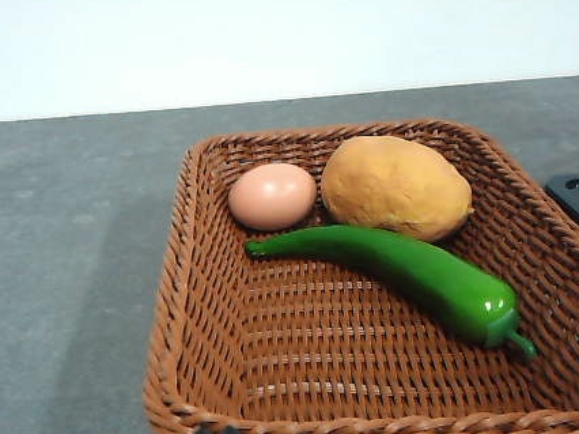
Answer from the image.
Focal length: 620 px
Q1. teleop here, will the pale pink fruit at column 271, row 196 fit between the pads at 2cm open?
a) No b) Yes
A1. a) No

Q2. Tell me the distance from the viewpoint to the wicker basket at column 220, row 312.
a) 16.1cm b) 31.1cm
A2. b) 31.1cm

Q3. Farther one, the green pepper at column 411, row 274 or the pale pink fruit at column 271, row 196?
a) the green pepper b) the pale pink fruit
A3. b) the pale pink fruit

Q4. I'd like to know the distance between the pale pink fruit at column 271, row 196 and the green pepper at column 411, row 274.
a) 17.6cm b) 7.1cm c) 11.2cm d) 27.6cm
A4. c) 11.2cm

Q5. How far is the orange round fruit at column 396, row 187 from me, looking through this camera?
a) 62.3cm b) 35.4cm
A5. b) 35.4cm

